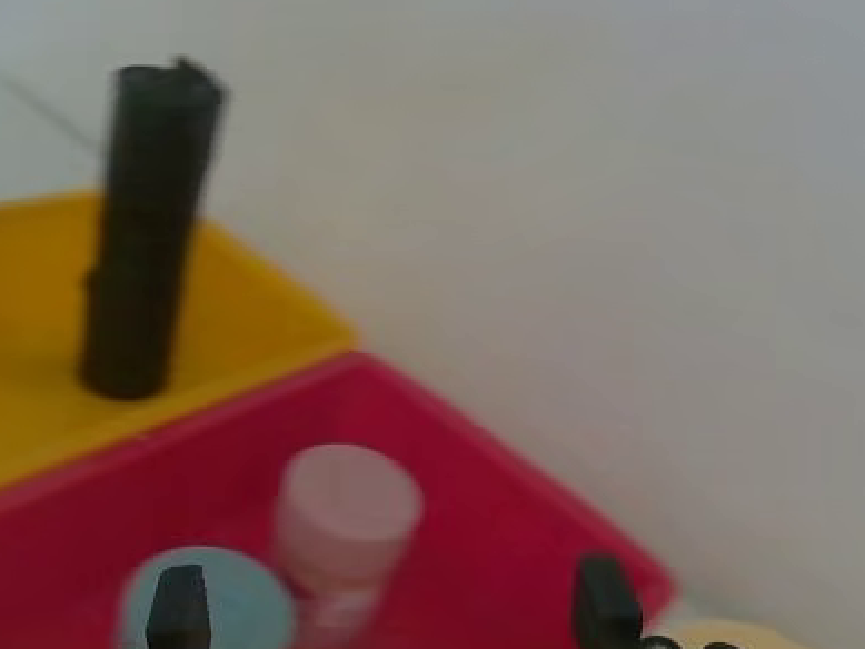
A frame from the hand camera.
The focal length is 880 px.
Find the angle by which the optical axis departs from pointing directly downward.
60 deg
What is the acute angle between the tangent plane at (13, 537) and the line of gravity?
3 deg
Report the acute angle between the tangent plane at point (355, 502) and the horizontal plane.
1 deg
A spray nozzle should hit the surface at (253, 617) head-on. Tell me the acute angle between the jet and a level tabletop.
88 deg
